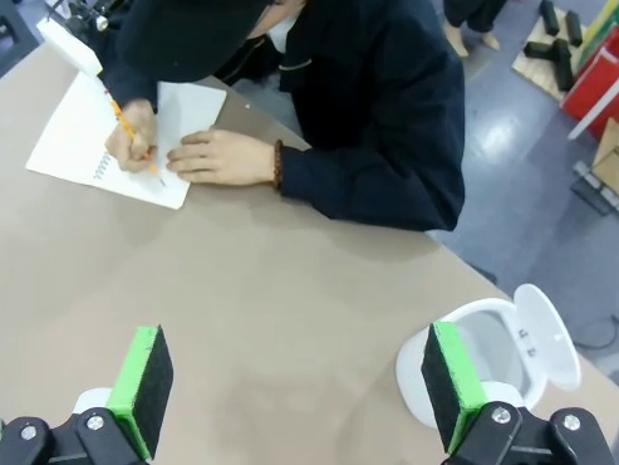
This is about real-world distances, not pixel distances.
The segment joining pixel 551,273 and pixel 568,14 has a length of 161 centimeters.
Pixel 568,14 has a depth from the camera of 212 centimeters.
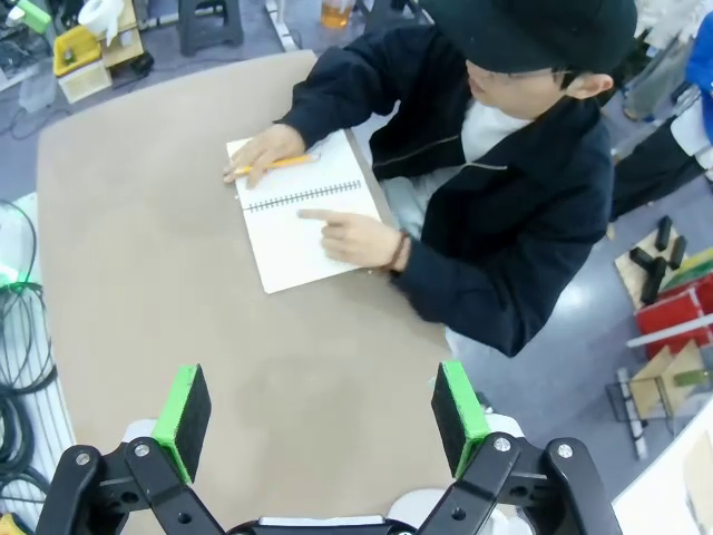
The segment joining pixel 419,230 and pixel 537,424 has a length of 118 centimeters.
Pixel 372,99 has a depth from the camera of 69 centimeters.
